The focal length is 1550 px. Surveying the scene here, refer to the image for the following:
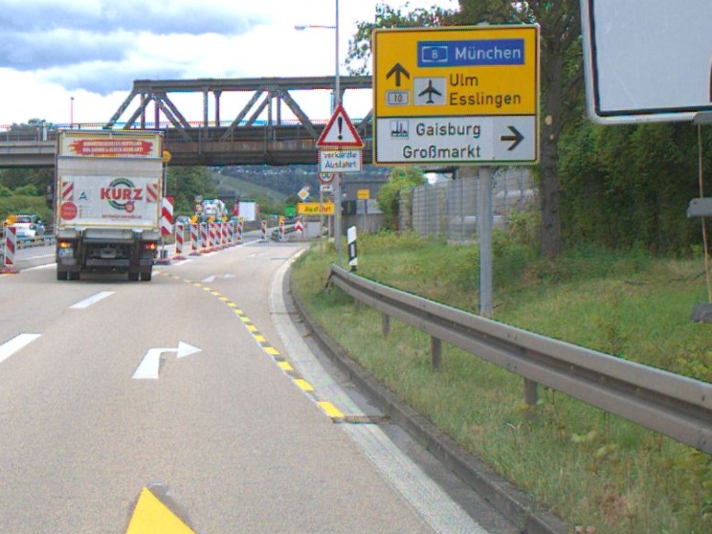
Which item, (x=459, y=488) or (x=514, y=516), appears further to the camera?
(x=459, y=488)

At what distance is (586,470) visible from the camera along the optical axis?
894cm

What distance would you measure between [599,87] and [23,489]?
418 cm

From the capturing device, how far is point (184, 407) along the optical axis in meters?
13.4

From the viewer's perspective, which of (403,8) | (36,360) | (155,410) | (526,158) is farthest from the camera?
(403,8)

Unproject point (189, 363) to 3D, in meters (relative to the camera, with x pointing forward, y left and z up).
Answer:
(17.42, 1.88, -1.04)

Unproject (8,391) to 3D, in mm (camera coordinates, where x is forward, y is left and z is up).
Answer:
(14146, 3232, -1110)

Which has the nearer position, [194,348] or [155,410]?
[155,410]

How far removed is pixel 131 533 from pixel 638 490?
8.56ft

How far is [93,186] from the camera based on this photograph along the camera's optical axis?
36.0 m

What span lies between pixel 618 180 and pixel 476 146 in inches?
462

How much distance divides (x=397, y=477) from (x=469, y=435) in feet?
2.75

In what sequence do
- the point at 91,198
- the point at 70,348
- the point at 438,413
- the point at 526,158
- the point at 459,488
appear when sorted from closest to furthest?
the point at 459,488, the point at 438,413, the point at 70,348, the point at 526,158, the point at 91,198

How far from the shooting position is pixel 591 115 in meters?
7.50

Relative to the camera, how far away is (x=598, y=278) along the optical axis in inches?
955

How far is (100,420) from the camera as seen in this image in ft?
40.6

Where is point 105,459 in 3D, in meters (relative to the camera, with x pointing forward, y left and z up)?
(10.33, 1.68, -1.24)

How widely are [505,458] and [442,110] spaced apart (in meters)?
14.6

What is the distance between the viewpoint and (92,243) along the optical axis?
3644 centimetres

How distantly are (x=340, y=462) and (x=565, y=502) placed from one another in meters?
2.58

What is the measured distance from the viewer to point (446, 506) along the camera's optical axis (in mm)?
8957

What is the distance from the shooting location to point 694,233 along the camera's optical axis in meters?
32.7

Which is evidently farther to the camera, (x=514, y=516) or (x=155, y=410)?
(x=155, y=410)
